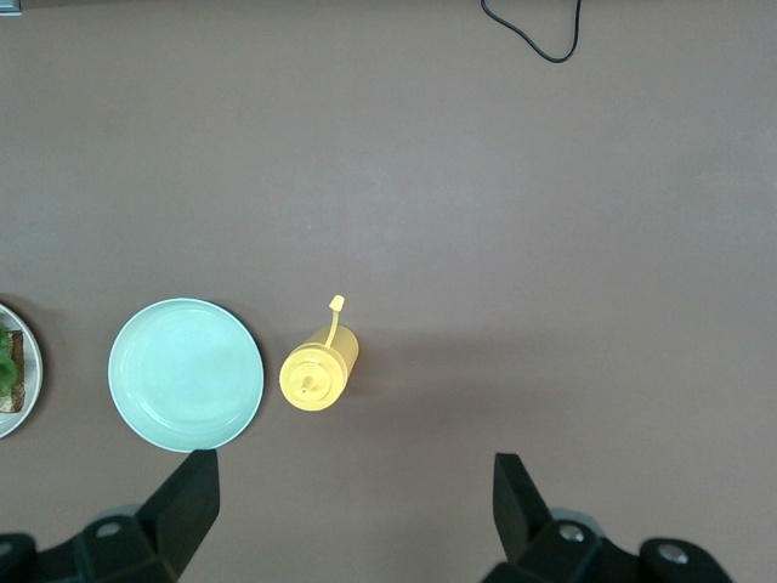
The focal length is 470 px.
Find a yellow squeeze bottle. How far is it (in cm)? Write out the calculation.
Position in the image: (317, 369)
Opposite edges: (306, 341), (349, 375)
Apparent span = √((349 - 306)² + (375 - 341)²) = 55 px
Real span ≈ 5.3 cm
Distance = focal length × real span / apparent span = 470 × 5.3 / 55 = 45.3 cm
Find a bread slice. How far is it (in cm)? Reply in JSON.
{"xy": [12, 403], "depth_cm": 60.6}
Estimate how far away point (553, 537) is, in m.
0.103
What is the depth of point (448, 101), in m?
0.585
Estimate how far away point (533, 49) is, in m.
0.579
